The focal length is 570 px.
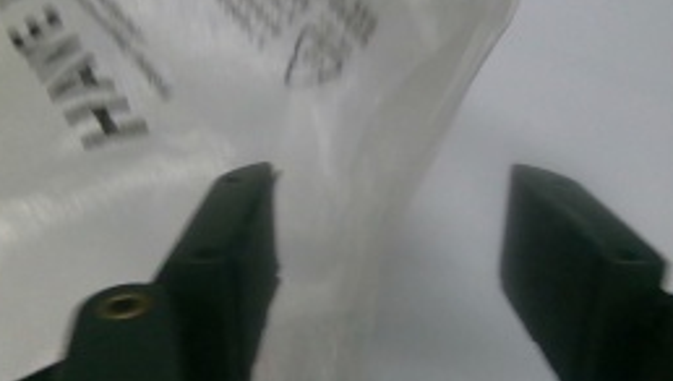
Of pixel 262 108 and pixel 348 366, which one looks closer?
pixel 348 366

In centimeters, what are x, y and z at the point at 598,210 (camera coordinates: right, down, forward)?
(4.1, 0.3, 8.7)

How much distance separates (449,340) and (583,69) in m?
0.134

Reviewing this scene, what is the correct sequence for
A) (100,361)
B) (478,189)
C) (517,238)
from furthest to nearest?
(478,189), (517,238), (100,361)

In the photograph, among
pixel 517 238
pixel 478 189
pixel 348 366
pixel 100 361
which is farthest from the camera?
pixel 478 189

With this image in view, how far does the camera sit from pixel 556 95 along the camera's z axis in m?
0.224

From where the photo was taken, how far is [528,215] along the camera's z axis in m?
0.098

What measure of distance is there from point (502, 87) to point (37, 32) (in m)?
0.175

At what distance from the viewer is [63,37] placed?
20.6 centimetres

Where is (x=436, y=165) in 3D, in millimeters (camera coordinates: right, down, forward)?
(35, -9, 197)

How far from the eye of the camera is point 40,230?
166mm

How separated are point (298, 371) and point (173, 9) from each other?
5.55 inches

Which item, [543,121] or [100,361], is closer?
[100,361]

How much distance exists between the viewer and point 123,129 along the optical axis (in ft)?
0.619

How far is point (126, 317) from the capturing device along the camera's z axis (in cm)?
7.0

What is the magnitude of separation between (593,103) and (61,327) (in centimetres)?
20.3

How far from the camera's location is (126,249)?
0.543 feet

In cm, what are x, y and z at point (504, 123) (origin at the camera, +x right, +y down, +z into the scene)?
(6.3, -2.5, 21.2)

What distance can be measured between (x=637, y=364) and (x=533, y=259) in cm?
2.3

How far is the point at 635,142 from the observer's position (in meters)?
0.217

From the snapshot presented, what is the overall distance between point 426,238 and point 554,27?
125mm

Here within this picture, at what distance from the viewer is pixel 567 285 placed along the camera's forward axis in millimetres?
85

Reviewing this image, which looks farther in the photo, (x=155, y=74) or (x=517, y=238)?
(x=155, y=74)
